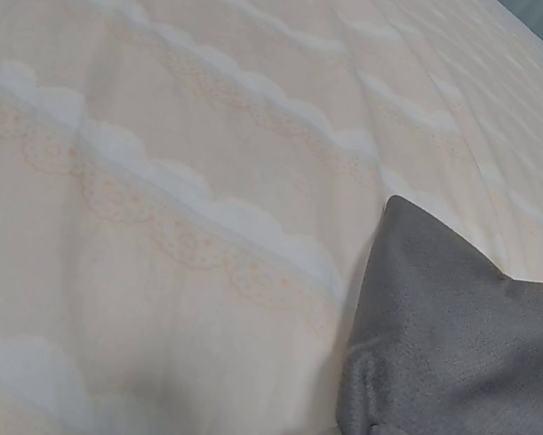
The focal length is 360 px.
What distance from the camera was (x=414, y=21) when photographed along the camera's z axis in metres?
0.357

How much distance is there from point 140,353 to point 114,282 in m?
0.022

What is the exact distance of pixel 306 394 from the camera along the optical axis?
0.105 meters

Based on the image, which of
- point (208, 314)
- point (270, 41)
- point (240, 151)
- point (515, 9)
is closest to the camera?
point (208, 314)

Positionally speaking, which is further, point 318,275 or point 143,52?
point 143,52

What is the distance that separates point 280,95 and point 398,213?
8.4 cm

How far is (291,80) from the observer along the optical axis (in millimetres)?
195

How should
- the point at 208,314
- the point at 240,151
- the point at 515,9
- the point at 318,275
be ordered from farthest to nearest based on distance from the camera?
1. the point at 515,9
2. the point at 240,151
3. the point at 318,275
4. the point at 208,314

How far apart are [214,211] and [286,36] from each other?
0.145 m

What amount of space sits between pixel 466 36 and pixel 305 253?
1.507 feet

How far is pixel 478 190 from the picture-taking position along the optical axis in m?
0.204

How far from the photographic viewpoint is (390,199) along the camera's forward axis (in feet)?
0.544

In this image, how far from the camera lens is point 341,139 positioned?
0.594 feet

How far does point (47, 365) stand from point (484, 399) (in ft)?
0.494

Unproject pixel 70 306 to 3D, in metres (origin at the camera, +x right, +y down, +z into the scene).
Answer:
(-0.058, 0.024, 0.099)

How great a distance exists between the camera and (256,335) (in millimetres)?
111

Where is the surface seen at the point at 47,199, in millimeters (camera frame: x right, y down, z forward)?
(-73, -6, 113)

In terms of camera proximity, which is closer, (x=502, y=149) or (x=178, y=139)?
(x=178, y=139)

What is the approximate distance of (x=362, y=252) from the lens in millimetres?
145

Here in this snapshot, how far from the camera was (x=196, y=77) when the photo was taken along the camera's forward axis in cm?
17.0

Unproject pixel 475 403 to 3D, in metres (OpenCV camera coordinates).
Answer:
(0.077, 0.072, 0.115)

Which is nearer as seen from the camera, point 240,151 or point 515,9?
point 240,151
